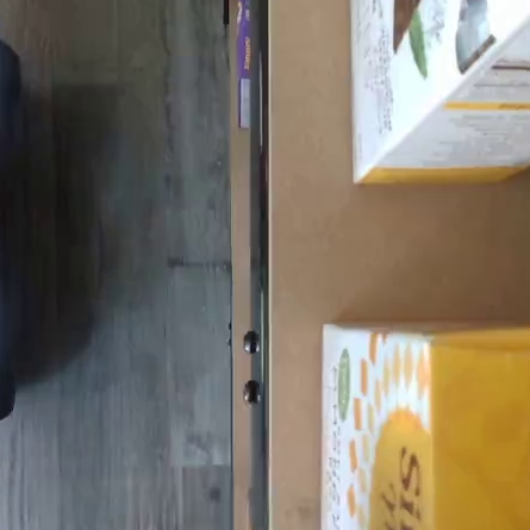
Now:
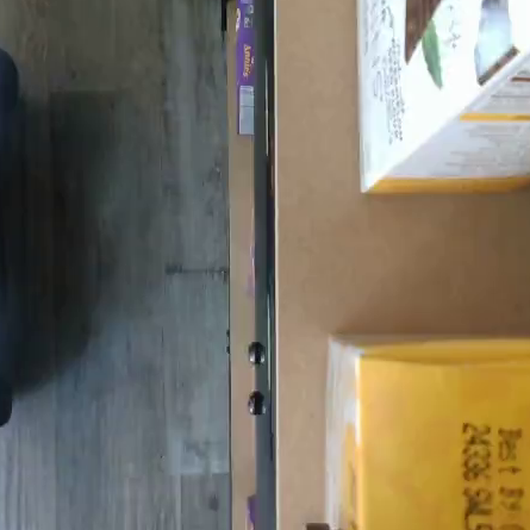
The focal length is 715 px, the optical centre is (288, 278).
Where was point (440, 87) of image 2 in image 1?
[425, 76]
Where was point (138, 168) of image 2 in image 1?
[141, 161]
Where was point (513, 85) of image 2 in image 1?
[494, 73]
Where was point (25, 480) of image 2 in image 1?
[28, 471]
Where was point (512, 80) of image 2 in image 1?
[492, 68]
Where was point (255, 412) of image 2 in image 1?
[250, 400]
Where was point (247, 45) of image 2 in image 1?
[247, 38]
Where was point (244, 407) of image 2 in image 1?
[241, 396]
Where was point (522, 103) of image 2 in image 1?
[504, 91]
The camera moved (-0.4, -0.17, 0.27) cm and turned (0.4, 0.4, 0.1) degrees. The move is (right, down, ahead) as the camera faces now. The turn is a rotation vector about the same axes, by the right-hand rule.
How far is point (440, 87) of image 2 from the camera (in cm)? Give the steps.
Same point in image 1: (425, 76)
Lens distortion: small
Without the rotation = (425, 76) rotated by (-0.4, -0.4, -0.1) degrees = (419, 81)
Parallax in x = 419 - 440 = -21 px
Pixels from centre = 419 - 288 = 131 px
Depth = (focal length × move right - pixels from centre × move ahead) / parallax = (715 × (-0.4) - 131 × 0.27) / (-21) = (-286 - 35.37) / (-21) = -321.37 / (-21) = 15.3 cm
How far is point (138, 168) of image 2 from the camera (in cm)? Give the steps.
Same point in image 1: (141, 161)
Lens distortion: small
Without the rotation = (141, 161) rotated by (-0.4, -0.4, -0.1) degrees = (136, 166)
Parallax in x = 136 - 138 = -2 px, too small to triangulate
Estimated depth ≈ 96.6 cm
